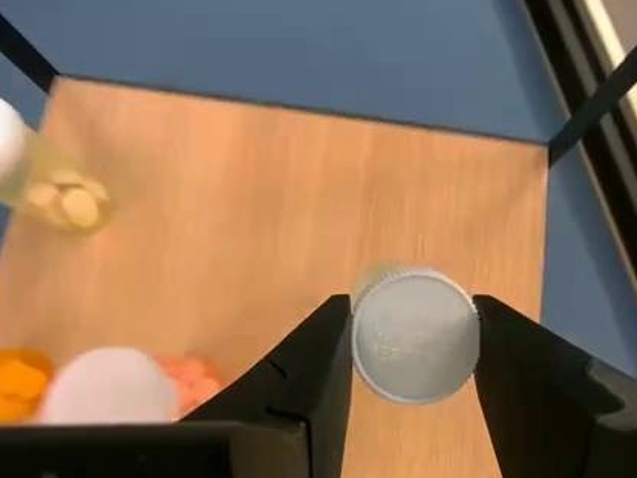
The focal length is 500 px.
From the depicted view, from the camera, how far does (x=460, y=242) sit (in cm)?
17.8

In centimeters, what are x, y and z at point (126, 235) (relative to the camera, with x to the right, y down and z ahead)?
(-6.7, -0.1, 18.5)

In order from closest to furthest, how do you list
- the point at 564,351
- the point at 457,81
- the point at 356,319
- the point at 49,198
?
the point at 564,351 → the point at 356,319 → the point at 49,198 → the point at 457,81

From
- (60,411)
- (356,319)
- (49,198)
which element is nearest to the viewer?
(356,319)

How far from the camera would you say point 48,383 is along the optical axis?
0.565ft

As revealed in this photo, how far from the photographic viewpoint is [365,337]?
94 millimetres

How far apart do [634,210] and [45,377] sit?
9.52 inches

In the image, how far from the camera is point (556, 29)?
9.38 inches

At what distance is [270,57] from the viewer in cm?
24.9

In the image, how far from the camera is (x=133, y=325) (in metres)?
0.178

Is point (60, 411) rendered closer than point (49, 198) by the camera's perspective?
Yes

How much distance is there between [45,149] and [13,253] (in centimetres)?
5.1

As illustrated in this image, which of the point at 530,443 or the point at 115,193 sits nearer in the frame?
the point at 530,443

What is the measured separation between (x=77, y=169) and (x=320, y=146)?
8.4 cm

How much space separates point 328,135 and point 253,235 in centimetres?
4.7

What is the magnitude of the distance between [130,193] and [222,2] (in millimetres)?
125

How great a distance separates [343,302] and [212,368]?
3.41 inches

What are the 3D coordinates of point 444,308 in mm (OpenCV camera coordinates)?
(24, 13, 93)

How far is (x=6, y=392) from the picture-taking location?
159 mm

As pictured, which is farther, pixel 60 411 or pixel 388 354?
pixel 60 411

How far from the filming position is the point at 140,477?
0.036m

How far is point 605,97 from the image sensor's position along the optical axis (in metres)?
0.141

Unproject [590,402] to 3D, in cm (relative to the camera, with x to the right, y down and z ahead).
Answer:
(3.5, 2.1, 6.0)
